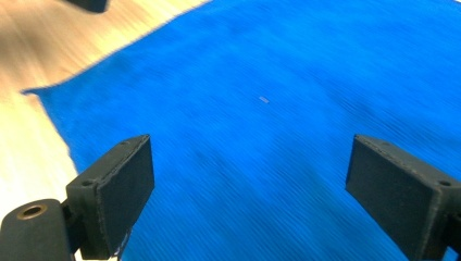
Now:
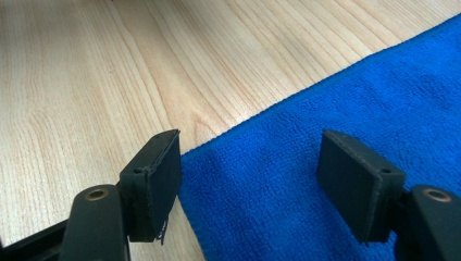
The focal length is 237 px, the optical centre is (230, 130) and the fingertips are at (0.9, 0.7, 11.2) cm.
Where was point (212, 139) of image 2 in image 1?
[70, 78]
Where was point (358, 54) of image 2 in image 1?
[169, 13]
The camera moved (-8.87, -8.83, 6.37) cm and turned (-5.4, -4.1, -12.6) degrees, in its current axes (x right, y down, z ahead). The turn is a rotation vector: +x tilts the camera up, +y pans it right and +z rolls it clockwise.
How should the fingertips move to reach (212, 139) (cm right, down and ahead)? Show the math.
In image 1: (70, 78)
Lens distortion: small
Corrected for the turn = (70, 78) rotated by (5.4, 4.1, 12.6) degrees = (106, 25)
Disparity in y = 25 - 139 = -114 px
Pixels from centre = 25 - 130 = -105 px
Depth = (focal length · move down - pixels from centre · move ahead) / disparity = (237 · (-8.83) - (-105) · 6.37) / (-114) = (-2092.71 - (-668.85)) / (-114) = -1423.86 / (-114) = 12.5 cm
Right of the camera = (x - centre x) · depth / focal length = (212 - 230) · 12.5 / 237 = -0.9 cm
Down from the camera = (y - centre y) · depth / focal length = (139 - 130) · 12.5 / 237 = 0.5 cm
Offset = (right, down, depth) - fingertips = (-0.9, 0.5, 12.5) - (0.9, 0.7, 11.2) = (-1.8, -0.2, 1.3) cm
Between the fingers? maybe
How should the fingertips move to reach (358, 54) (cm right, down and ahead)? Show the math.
In image 1: (169, 13)
Lens distortion: small
Corrected for the turn = (169, 13) rotated by (5.4, 4.1, 12.6) degrees = (214, -24)
Disparity in x = 214 - 358 = -144 px
Pixels from centre = 214 - 230 = -16 px
Depth = (focal length · move right - pixels from centre · move ahead) / disparity = (237 · (-8.87) - (-16) · 6.37) / (-144) = (-2102.19 - (-101.92)) / (-144) = -2000.27 / (-144) = 13.9 cm
Right of the camera = (x - centre x) · depth / focal length = (358 - 230) · 13.9 / 237 = 7.5 cm
Down from the camera = (y - centre y) · depth / focal length = (54 - 130) · 13.9 / 237 = -4.5 cm
Offset = (right, down, depth) - fingertips = (7.5, -4.5, 13.9) - (0.9, 0.7, 11.2) = (6.6, -5.2, 2.7) cm
Between the fingers? no
